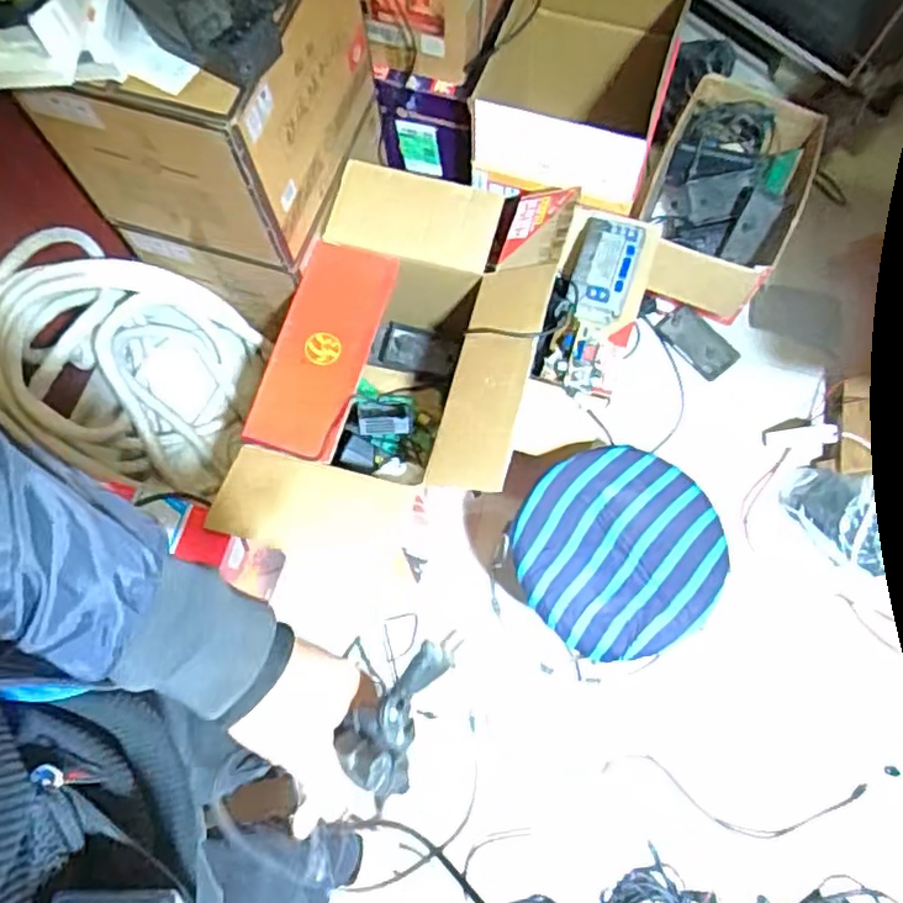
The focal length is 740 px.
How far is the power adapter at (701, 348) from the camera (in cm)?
144.5
